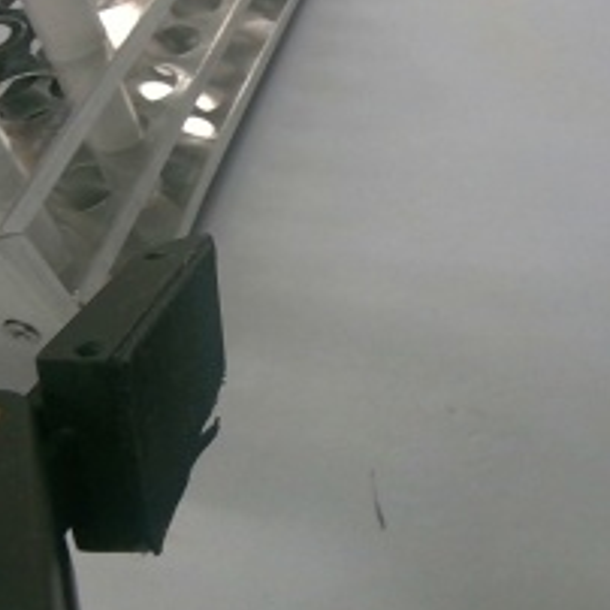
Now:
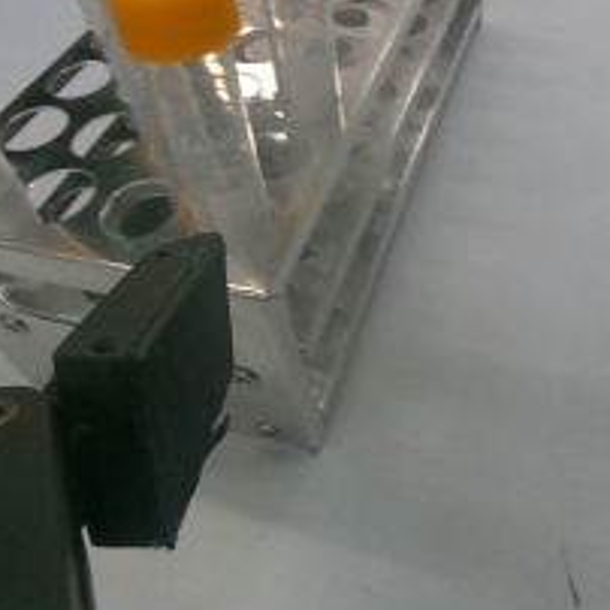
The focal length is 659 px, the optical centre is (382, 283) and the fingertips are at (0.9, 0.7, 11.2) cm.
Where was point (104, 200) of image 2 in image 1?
out of view
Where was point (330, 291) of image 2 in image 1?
[114, 235]
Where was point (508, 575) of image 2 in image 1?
[316, 505]
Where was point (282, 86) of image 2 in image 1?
[36, 25]
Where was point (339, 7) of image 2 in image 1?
out of view
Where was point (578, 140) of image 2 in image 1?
[410, 80]
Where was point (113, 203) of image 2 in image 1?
out of view
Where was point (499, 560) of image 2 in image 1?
[308, 491]
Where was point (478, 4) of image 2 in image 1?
out of view
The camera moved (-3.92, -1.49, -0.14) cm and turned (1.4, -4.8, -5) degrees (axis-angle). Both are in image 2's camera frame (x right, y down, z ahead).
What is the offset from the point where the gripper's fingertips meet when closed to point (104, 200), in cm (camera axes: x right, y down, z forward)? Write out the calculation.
Match in image 1: out of view, so can't triangulate
Estimated depth ≈ 15.4 cm
Right of the camera = (x - centre x) · depth / focal length = (104 - 382) · 15.4 / 659 = -6.5 cm
Down from the camera = (y - centre y) · depth / focal length = (200 - 283) · 15.4 / 659 = -1.9 cm
Offset = (right, down, depth) - fingertips = (-6.5, -1.9, 15.4) - (0.9, 0.7, 11.2) = (-7.4, -2.6, 4.2) cm
Between the fingers? no
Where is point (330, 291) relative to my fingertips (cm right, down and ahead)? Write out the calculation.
Match in image 1: (114, 235)
Lens distortion: small
Corrected for the turn = (114, 235) rotated by (-1.4, 4.8, 5) degrees = (181, 232)
Parallax in x = 181 - 330 = -149 px
Pixels from centre = 181 - 382 = -201 px
Depth = (focal length · move right - pixels from centre · move ahead) / parallax = (659 · (-3.92) - (-201) · (-0.14)) / (-149) = (-2583.28 - 28.14) / (-149) = -2611.42 / (-149) = 17.5 cm
Right of the camera = (x - centre x) · depth / focal length = (330 - 382) · 17.5 / 659 = -1.4 cm
Down from the camera = (y - centre y) · depth / focal length = (291 - 283) · 17.5 / 659 = 0.2 cm
Offset = (right, down, depth) - fingertips = (-1.4, 0.2, 17.5) - (0.9, 0.7, 11.2) = (-2.3, -0.5, 6.3) cm
Between the fingers? no
